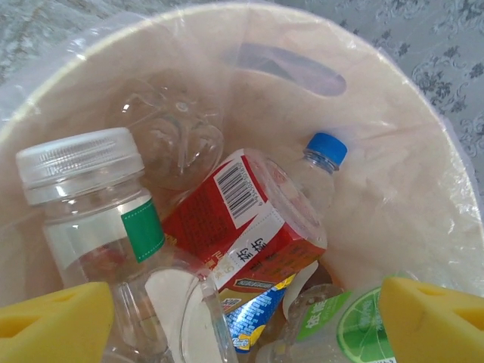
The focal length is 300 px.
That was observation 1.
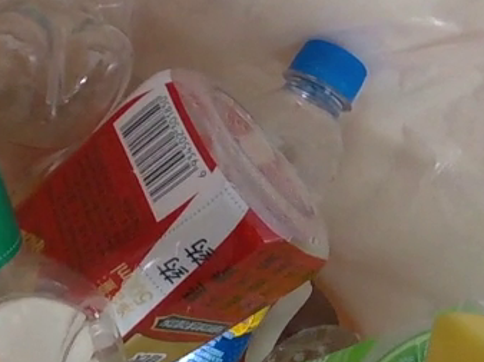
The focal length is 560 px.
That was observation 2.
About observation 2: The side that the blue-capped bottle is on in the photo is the right.
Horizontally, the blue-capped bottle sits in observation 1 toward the right.
